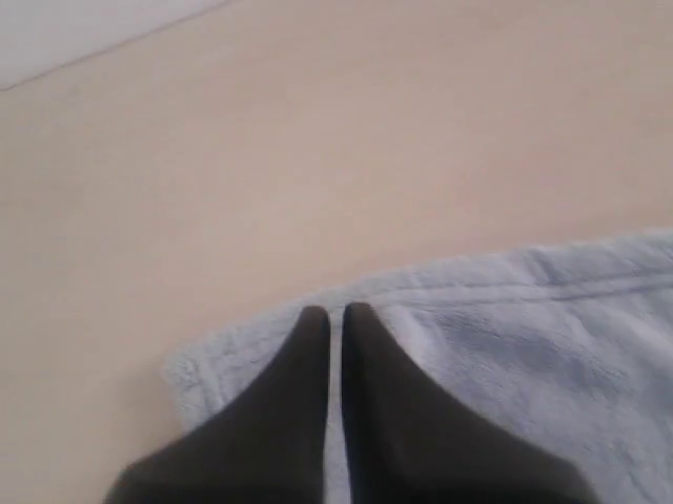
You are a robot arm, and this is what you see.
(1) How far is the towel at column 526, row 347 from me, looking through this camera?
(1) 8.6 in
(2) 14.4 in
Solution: (1) 8.6 in
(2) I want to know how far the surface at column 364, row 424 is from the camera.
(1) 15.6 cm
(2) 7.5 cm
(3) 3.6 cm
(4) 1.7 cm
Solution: (2) 7.5 cm
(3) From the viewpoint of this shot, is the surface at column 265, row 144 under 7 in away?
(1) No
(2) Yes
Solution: (1) No
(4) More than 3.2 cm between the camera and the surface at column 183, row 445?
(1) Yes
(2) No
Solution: (1) Yes
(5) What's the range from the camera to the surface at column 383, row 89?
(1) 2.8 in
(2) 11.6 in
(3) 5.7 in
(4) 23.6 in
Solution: (2) 11.6 in
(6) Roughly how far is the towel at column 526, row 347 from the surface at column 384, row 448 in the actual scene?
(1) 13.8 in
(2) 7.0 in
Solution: (2) 7.0 in
